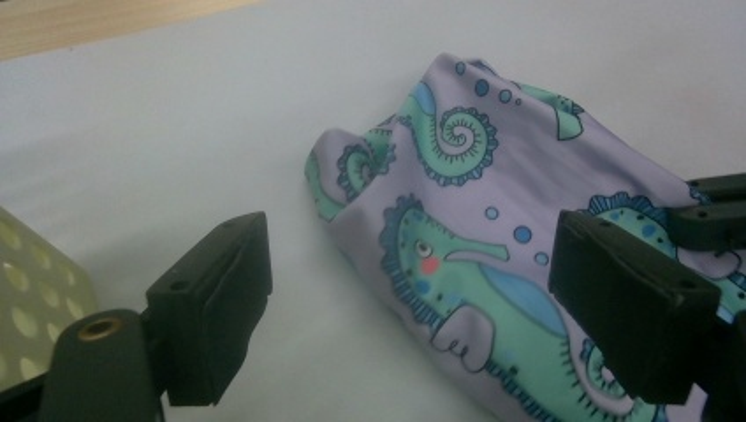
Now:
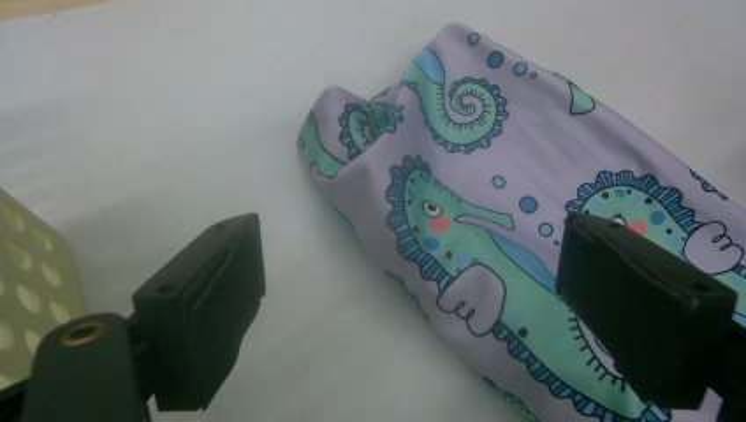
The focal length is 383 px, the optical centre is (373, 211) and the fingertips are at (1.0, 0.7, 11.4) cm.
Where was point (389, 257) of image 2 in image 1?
[387, 297]
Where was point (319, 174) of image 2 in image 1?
[320, 216]
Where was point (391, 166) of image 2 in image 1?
[385, 208]
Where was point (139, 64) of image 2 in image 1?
[151, 96]
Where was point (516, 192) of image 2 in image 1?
[509, 223]
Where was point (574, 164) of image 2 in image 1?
[566, 190]
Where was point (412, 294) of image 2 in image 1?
[410, 332]
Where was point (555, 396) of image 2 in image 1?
out of view
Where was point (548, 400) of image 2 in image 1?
out of view
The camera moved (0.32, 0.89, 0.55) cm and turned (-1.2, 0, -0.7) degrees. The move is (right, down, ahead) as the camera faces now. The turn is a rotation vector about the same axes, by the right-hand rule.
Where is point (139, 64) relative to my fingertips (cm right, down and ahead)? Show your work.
Same point in image 1: (151, 96)
Lens distortion: small, but the point shifts too little to triangulate reliably
Depth ≈ 21.0 cm
Right of the camera ≈ -12.9 cm
Down from the camera ≈ -8.2 cm
From the fingertips = (right, down, depth) − fingertips = (-12.9, -8.2, 21.0) − (1.0, 0.7, 11.4) = (-13.9, -8.9, 9.6) cm
Between the fingers? no
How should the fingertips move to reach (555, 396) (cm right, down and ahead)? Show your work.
Same point in image 1: out of view, so can't triangulate
Depth ≈ 13.1 cm
Right of the camera = (x − centre x) × depth ÷ focal length = (555 − 373) × 13.1 ÷ 383 = 6.2 cm
Down from the camera = (y − centre y) × depth ÷ focal length = (396 − 211) × 13.1 ÷ 383 = 6.3 cm
From the fingertips = (right, down, depth) − fingertips = (6.2, 6.3, 13.1) − (1.0, 0.7, 11.4) = (5.2, 5.6, 1.7) cm
Between the fingers? no
